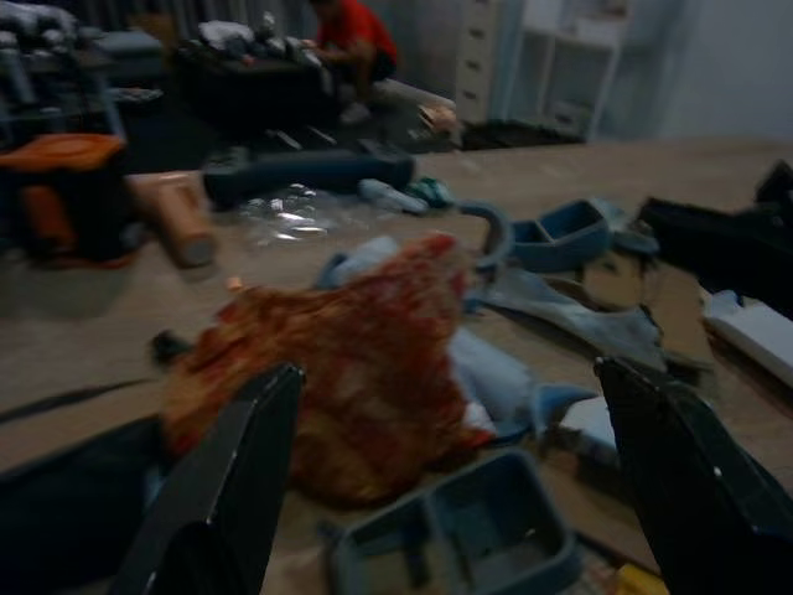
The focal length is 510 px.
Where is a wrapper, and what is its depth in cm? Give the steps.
Location: (346, 360)
Opposite edges: (299, 290), (355, 506)
Size in pixels = √((355 − 299)² + (506 − 290)²) = 223 px
Real size ≈ 10.1 cm
Depth = focal length × real size / size in pixels = 510 × 10.1 / 223 = 23.1 cm
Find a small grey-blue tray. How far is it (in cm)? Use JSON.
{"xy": [459, 533], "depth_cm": 19.8}
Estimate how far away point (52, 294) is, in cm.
34.1
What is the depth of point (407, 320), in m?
0.213
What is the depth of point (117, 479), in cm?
19.0
